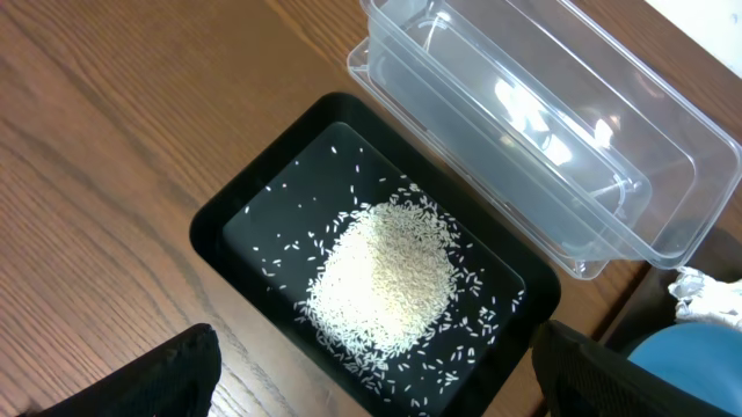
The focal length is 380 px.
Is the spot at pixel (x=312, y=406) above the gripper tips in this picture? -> No.
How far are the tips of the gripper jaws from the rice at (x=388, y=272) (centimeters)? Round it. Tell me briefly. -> The rice at (x=388, y=272) is 25 cm away.
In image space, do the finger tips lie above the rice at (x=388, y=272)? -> No.
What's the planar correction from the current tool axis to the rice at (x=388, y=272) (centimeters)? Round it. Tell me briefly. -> Shift 1 cm to the right and 13 cm down.
